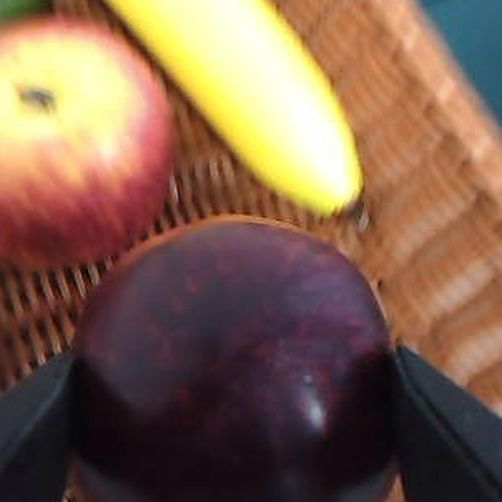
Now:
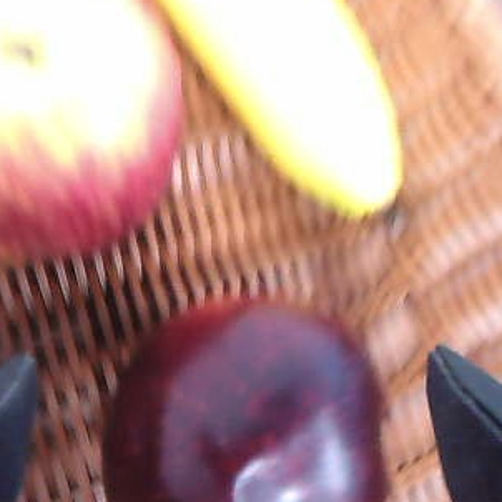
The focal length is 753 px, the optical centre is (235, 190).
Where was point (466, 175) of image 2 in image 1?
[417, 175]
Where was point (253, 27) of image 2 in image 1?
[227, 64]
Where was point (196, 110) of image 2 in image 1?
[189, 139]
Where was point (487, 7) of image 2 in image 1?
[421, 33]
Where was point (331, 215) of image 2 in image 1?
[308, 214]
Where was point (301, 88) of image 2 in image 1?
[271, 112]
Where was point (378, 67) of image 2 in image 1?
[339, 92]
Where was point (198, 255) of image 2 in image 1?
hidden
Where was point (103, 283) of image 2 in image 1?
hidden
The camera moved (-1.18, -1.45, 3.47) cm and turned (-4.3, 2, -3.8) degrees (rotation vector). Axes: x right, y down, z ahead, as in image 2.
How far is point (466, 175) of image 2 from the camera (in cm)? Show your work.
In image 1: (417, 175)
Lens distortion: small
Without the rotation = (417, 175) rotated by (4.3, -2, 3.8) degrees = (392, 130)
Shift in x = 392 - 466 = -74 px
Pixels from centre = 392 - 235 = 157 px
Depth = (focal length × move right - pixels from centre × move ahead) / shift = (753 × (-1.18) - 157 × 3.47) / (-74) = (-888.54 - 544.79) / (-74) = -1433.33 / (-74) = 19.4 cm
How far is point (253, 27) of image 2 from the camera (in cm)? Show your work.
In image 1: (227, 64)
Lens distortion: small
Without the rotation = (227, 64) rotated by (4.3, -2, 3.8) degrees = (211, 4)
Shift in x = 211 - 253 = -42 px
Pixels from centre = 211 - 235 = -24 px
Depth = (focal length × move right - pixels from centre × move ahead) / shift = (753 × (-1.18) - (-24) × 3.47) / (-42) = (-888.54 - (-83.28)) / (-42) = -805.26 / (-42) = 19.2 cm
